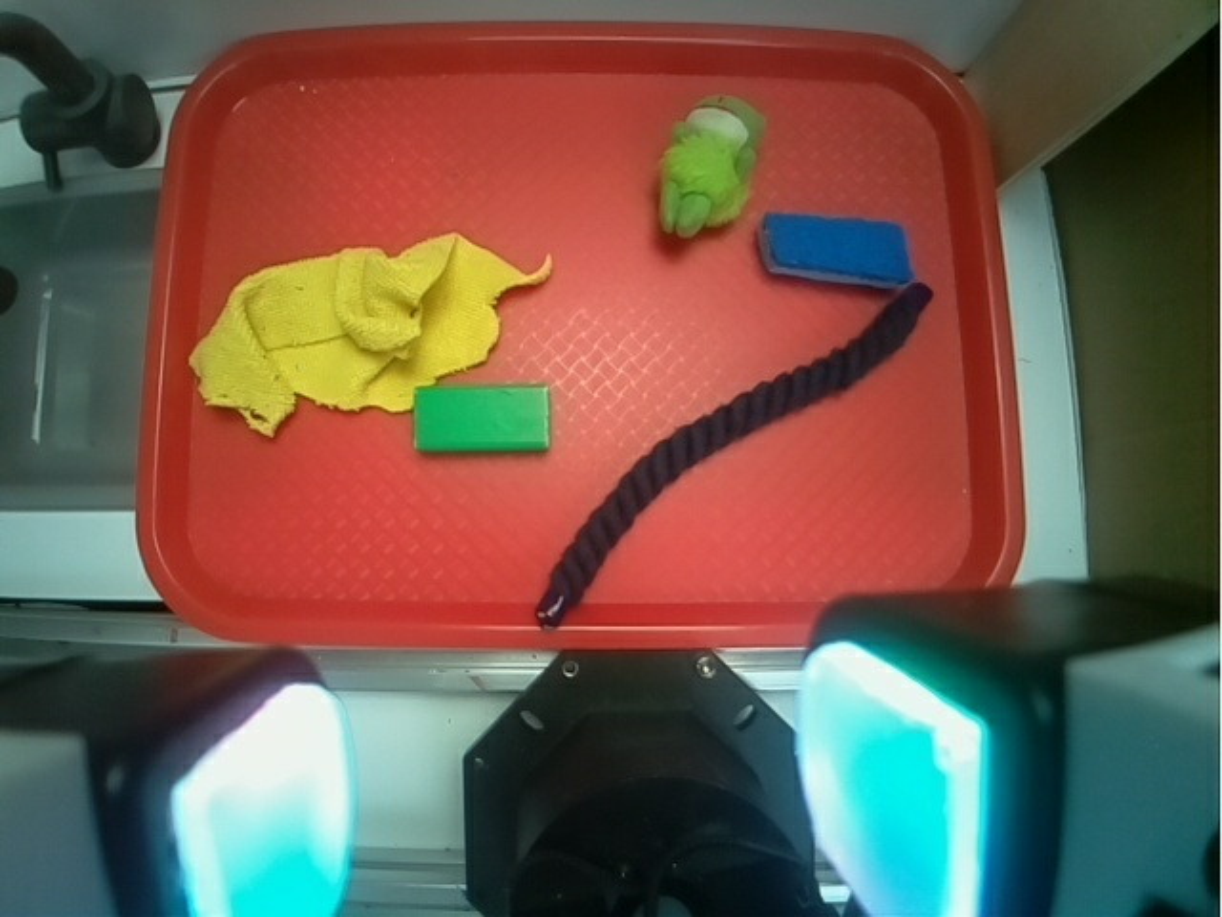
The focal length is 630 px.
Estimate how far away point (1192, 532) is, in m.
0.238
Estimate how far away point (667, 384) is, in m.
0.294
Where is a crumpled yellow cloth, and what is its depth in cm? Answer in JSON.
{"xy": [344, 325], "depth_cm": 27.0}
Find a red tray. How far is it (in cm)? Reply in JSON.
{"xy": [344, 537], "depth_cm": 29.1}
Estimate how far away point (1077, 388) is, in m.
0.299
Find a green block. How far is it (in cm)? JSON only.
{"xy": [482, 417], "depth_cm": 28.2}
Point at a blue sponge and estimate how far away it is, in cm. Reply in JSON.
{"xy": [835, 249], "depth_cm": 28.5}
